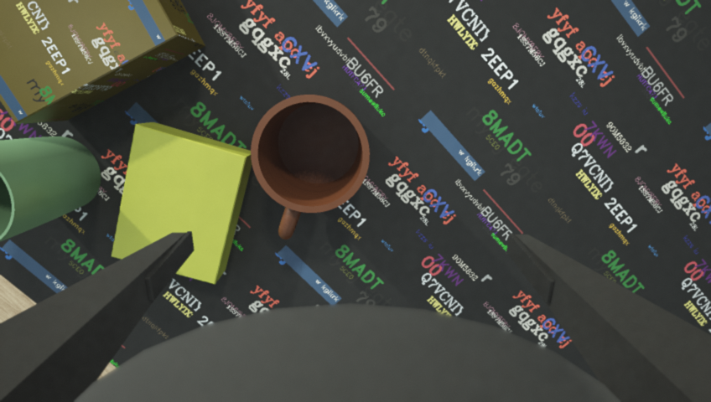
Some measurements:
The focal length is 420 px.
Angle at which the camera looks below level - 77°
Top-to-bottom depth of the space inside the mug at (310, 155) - 7 centimetres
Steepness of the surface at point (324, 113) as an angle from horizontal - 0°
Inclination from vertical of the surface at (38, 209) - 1°
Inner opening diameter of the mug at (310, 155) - 6 centimetres
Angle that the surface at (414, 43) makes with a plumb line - 90°
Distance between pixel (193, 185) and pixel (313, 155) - 9 centimetres
